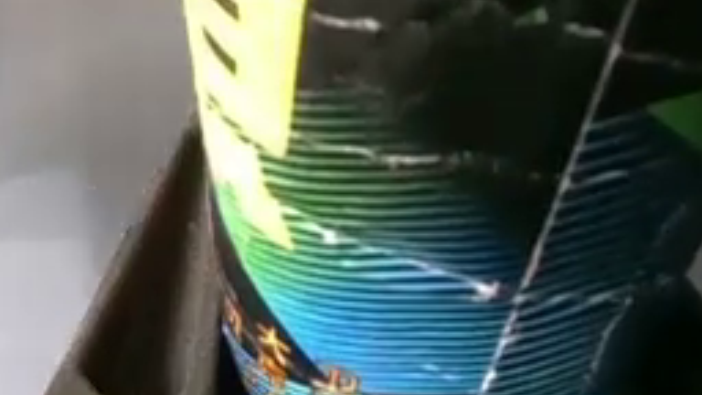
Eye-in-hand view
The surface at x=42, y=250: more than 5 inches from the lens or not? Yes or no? yes
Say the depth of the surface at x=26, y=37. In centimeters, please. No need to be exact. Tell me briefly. From the lens, the surface at x=26, y=37 is about 30 centimeters away.
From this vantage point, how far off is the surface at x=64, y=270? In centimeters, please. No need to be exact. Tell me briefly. In camera coordinates, the surface at x=64, y=270 has a depth of 23 centimeters.
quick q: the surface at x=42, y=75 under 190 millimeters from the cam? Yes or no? no
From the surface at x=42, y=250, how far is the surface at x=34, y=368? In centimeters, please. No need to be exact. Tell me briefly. The Euclidean distance from the surface at x=42, y=250 to the surface at x=34, y=368 measures 4 centimeters.
